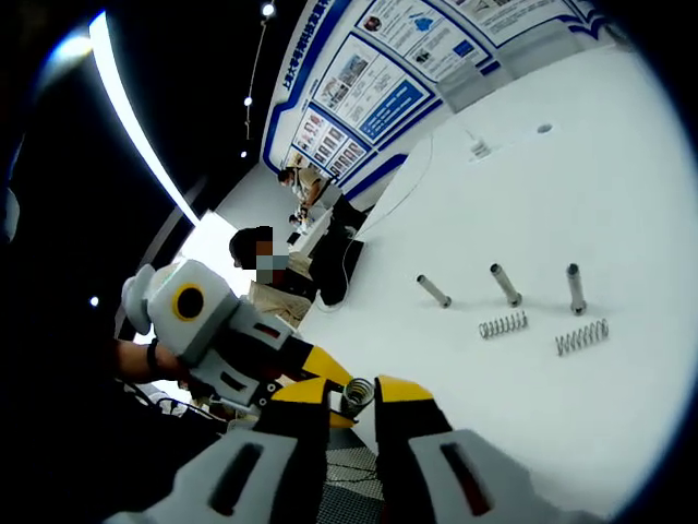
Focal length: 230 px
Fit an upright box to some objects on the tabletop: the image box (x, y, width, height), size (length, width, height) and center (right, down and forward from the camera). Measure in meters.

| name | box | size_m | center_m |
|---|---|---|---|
| metal pin | [490, 263, 32, 44] | [0.015, 0.009, 0.058] | [0.153, 0.023, 0.184] |

